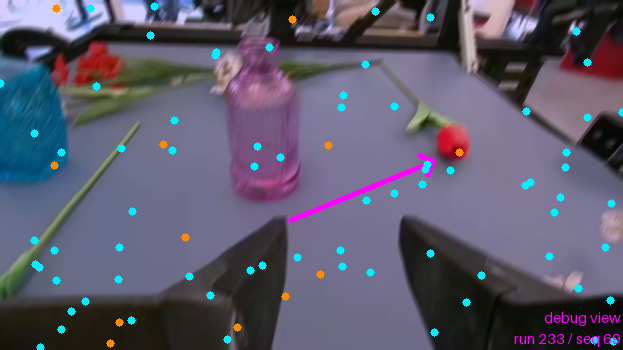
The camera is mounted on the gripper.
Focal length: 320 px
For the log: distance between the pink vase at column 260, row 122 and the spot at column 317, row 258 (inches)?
4.5 inches.
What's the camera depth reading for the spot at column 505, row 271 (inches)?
2.6 inches.
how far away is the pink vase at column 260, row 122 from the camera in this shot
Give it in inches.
9.7 inches.
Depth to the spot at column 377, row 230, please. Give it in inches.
10.7 inches.
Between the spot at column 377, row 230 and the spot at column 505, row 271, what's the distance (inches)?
8.2 inches.
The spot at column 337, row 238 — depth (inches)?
10.3 inches.
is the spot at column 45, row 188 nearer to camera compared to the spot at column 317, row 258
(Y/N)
N.
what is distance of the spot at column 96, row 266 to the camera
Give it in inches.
8.9 inches.
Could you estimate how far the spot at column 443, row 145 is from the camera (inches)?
13.7 inches.
